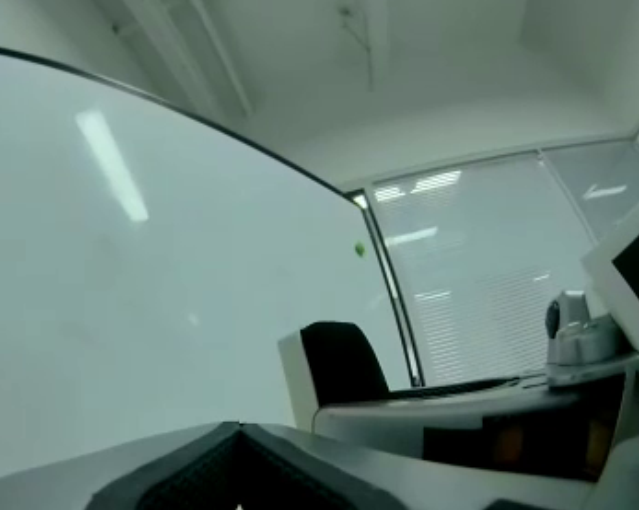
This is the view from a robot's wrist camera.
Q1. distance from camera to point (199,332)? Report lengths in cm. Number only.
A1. 25.4

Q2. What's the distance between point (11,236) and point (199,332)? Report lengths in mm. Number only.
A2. 203

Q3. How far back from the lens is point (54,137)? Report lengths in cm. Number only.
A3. 20.9

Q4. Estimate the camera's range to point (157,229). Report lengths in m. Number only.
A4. 0.269

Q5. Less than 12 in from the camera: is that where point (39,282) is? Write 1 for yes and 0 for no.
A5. 1

